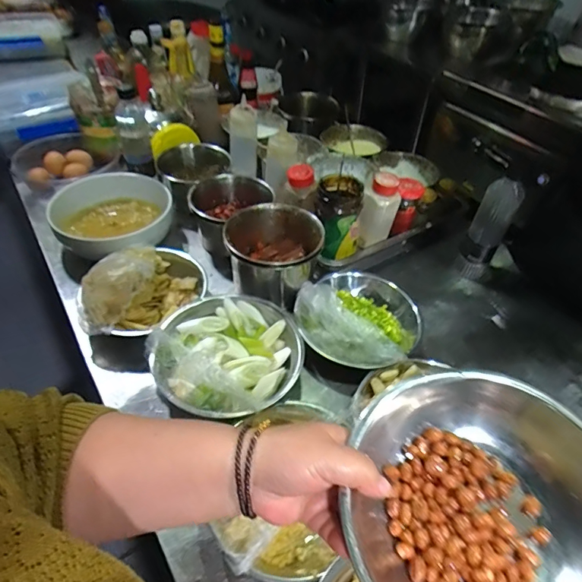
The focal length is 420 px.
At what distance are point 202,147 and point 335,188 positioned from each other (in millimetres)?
331

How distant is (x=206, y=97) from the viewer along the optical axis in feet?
3.263

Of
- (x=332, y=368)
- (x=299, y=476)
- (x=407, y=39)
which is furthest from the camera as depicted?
(x=407, y=39)

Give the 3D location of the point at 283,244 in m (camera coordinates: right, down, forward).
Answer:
(-0.014, -0.084, 0.765)

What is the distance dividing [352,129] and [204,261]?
20.87 inches

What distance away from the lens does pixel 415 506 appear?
30.8 cm

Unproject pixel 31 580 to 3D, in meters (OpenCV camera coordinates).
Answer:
(-0.117, 0.130, 0.191)

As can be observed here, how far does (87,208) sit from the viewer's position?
0.833 m

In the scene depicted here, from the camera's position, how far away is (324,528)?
29.8 centimetres

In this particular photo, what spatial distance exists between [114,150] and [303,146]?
44.9 centimetres

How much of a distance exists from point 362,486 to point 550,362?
0.551 meters

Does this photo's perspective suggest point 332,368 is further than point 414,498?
Yes

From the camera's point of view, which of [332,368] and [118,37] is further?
[118,37]

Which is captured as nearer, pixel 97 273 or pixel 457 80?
pixel 97 273

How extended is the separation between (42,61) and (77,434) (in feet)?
5.860

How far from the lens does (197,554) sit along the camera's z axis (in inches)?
17.94

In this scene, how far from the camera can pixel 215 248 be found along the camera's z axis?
859 mm

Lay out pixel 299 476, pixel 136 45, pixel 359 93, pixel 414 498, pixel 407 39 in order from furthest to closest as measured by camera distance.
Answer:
pixel 359 93, pixel 407 39, pixel 136 45, pixel 414 498, pixel 299 476

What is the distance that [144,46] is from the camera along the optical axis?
1041mm

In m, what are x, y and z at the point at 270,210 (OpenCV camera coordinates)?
(-0.035, -0.139, 0.732)

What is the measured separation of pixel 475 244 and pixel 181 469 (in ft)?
2.169

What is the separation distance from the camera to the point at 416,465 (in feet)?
1.074

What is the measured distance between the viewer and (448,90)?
1734 mm
